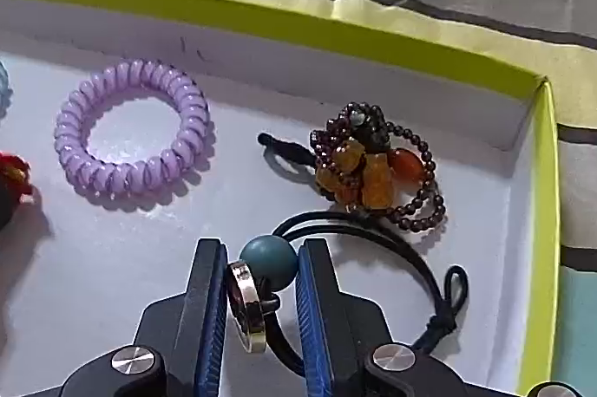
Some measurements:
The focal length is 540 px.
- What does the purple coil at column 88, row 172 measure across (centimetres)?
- 5.1 cm
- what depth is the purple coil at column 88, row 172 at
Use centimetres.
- 15.6 cm
